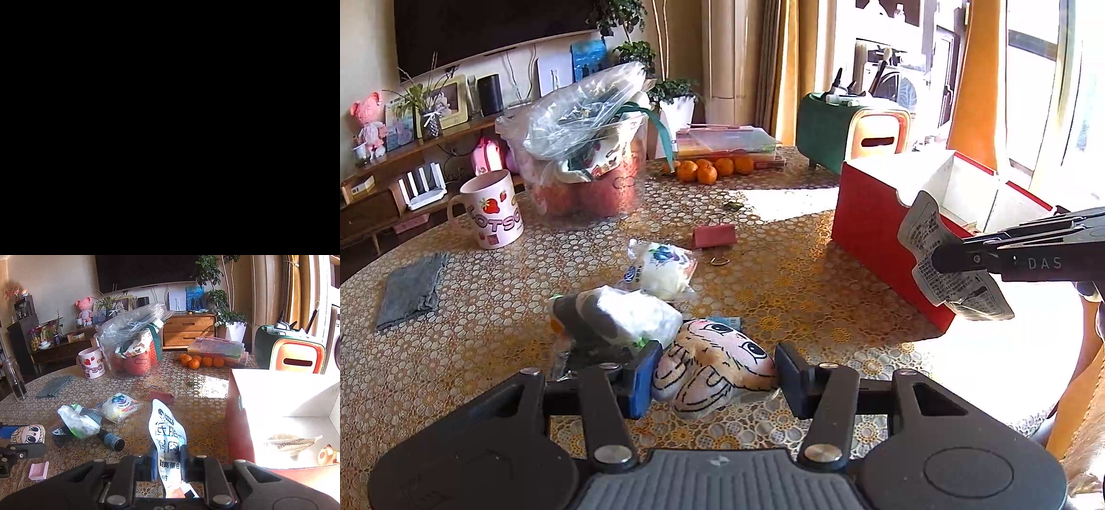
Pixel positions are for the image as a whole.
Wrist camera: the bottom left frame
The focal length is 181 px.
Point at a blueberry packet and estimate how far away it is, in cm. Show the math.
Pixel: (121, 406)
Edges: (112, 395), (127, 416)
Size in the image = √((127 − 112)² + (416 − 395)²) = 26 px
True size ≈ 5.5 cm
Distance from the camera = focal length × true size / size in the image = 181 × 5.5 / 26 = 38.3 cm
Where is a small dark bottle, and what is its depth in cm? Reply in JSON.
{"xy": [112, 439], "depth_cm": 30.1}
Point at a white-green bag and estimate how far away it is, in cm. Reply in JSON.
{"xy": [79, 420], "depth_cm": 29.2}
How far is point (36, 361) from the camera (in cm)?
202.0
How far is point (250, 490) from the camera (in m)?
0.061
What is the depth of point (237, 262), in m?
1.230
